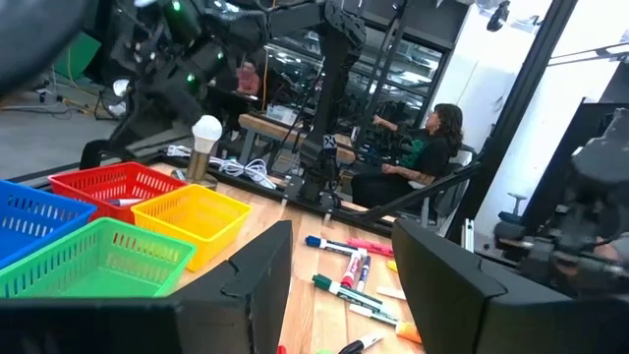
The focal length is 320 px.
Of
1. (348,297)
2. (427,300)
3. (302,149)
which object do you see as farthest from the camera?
(302,149)

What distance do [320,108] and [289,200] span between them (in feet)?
0.727

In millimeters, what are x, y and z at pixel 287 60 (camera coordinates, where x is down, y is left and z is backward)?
(-1447, 351, -3845)

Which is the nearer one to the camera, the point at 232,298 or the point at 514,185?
the point at 232,298

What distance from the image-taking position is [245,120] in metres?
2.073

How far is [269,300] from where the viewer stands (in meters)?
0.074

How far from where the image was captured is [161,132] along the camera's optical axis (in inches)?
16.67

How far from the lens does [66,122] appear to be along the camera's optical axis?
3.430 meters

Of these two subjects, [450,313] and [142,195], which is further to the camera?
[142,195]

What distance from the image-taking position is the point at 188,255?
0.350m

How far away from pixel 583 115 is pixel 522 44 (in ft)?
4.337

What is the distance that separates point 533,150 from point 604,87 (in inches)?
33.67

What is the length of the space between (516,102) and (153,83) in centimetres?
69.4

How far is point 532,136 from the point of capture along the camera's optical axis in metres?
3.433

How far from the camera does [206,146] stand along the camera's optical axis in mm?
660

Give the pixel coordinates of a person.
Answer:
(431,133)

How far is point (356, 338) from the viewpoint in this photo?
0.388 metres

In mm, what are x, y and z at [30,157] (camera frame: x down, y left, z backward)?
(-173, 2202, -2431)
